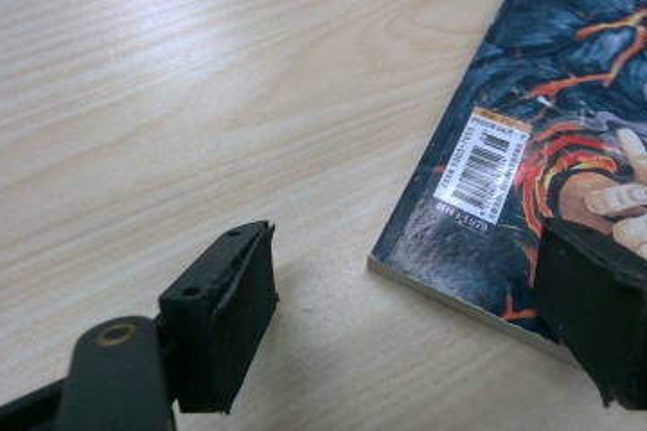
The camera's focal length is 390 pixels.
Query: In camera-relative terms, what left/right, up/down and forward/back movement carries the barcode label located at 473,189 to the position of the magazine located at 593,133?
Options: 39mm right, then 17mm up, then 13mm forward | 39mm left, then 17mm up, then 13mm forward
Result: 39mm right, then 17mm up, then 13mm forward
Query: Is the width of the barcode label over 33mm?
Options: Yes | No
Result: No
